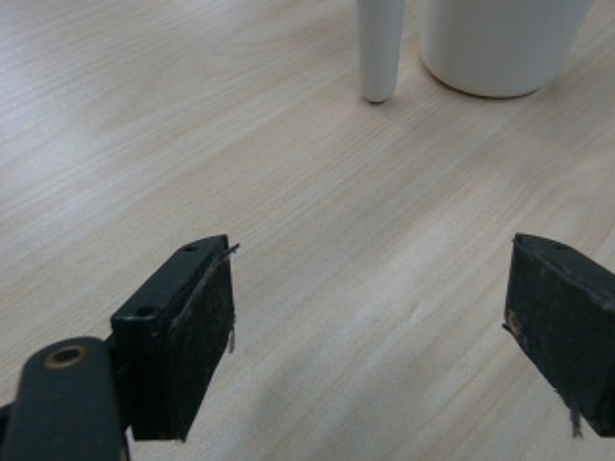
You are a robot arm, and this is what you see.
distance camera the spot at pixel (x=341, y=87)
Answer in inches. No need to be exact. 8 inches
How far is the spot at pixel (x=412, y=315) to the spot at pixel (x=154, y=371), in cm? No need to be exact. 9 centimeters
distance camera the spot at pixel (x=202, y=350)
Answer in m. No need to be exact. 0.08 meters
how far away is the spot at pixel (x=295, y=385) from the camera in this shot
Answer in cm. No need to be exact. 12 centimeters
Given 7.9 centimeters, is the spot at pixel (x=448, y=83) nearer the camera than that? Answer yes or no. No
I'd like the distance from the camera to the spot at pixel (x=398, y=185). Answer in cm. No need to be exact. 17 centimeters
